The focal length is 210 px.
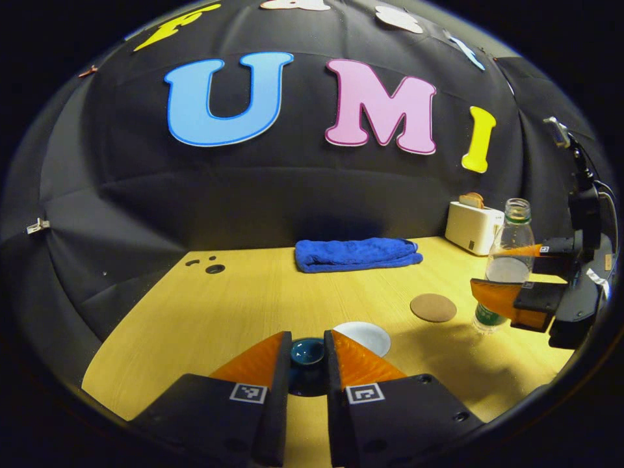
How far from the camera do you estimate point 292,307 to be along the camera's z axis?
37.5cm

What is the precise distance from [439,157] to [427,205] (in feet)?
0.645

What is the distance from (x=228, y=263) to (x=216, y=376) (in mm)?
532

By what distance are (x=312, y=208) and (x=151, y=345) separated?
0.546 meters

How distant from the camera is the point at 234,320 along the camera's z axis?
0.329 meters

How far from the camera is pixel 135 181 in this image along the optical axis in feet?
1.377

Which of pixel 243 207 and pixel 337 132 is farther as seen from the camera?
pixel 243 207

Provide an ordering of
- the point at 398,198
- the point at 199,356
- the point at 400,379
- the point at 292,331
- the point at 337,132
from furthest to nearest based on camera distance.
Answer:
the point at 398,198 > the point at 337,132 > the point at 292,331 > the point at 199,356 > the point at 400,379

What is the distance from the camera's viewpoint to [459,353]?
0.204m

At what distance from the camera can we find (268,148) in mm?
478

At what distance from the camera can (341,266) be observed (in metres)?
0.520

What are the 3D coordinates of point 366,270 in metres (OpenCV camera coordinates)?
(0.139, 0.104, 0.519)

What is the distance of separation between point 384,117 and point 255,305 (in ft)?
2.015

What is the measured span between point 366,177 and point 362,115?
0.204 m

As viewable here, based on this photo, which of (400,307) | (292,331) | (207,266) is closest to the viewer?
(292,331)

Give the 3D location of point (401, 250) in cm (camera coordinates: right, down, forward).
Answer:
(25.2, 5.2, 55.6)

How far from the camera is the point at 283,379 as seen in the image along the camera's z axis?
0.075m

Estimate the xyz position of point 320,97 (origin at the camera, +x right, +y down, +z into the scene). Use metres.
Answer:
(0.024, -0.392, 0.424)

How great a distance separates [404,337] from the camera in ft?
0.887

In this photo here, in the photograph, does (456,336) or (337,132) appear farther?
(337,132)

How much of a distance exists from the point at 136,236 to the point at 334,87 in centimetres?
75.1

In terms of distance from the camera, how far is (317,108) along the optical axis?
0.441 metres

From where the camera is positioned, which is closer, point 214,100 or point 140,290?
point 214,100
